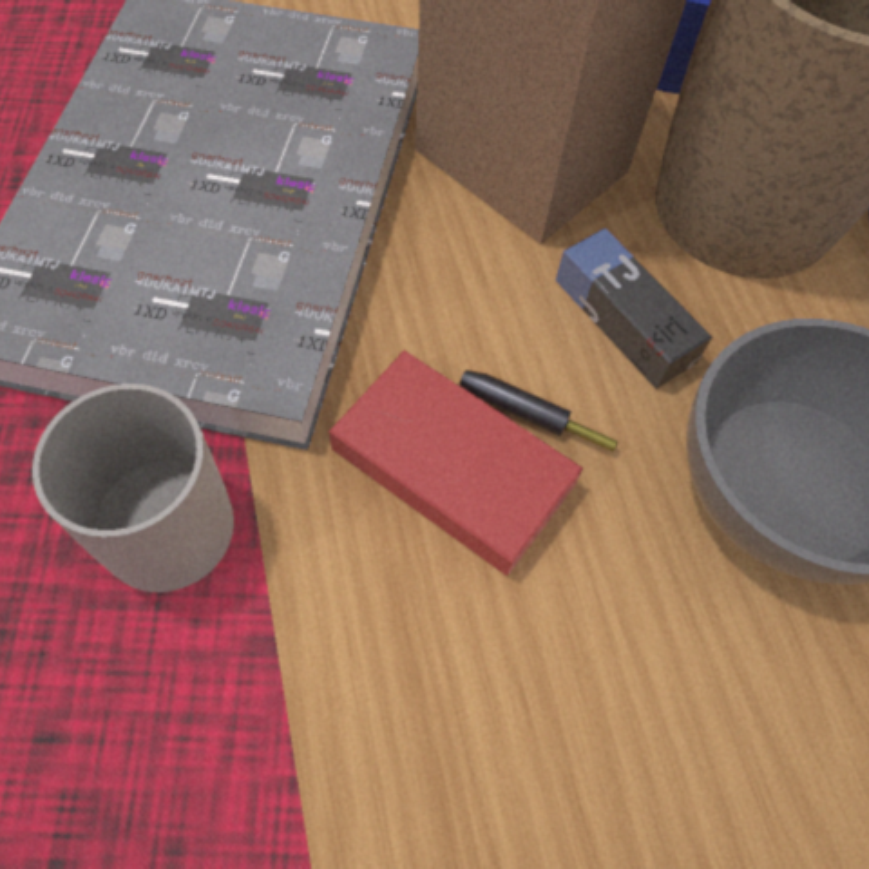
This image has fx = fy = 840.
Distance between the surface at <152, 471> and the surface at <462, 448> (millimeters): 100 millimetres
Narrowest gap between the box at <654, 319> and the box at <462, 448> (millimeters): 48 millimetres
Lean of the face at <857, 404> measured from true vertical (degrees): 29°
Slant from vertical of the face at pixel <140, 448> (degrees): 1°
